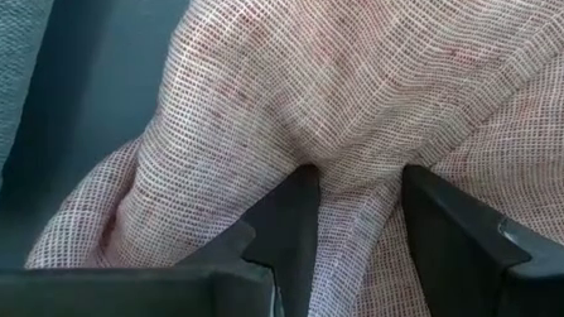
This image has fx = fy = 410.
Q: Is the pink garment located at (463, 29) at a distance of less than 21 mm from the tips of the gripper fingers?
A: Nope.
